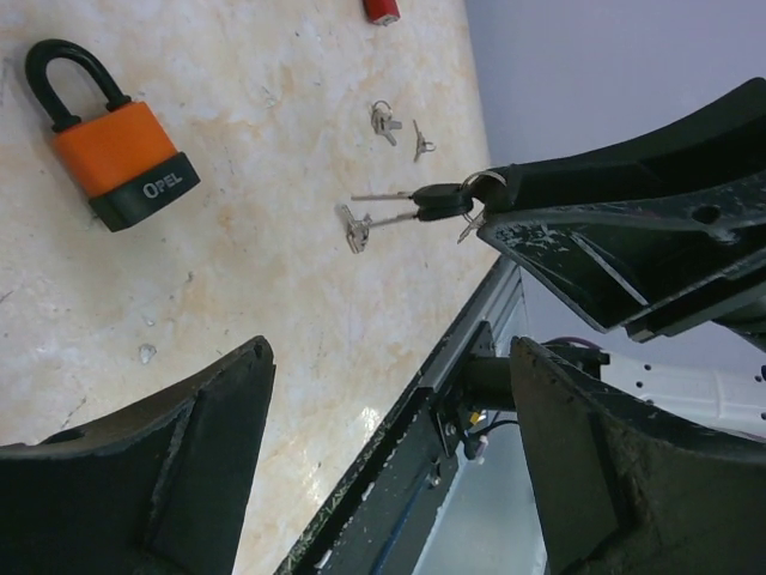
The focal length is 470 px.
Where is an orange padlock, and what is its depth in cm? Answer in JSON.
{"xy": [128, 168], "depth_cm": 19.0}
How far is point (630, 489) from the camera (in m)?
0.073
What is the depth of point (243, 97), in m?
0.275
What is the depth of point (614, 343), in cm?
77.3
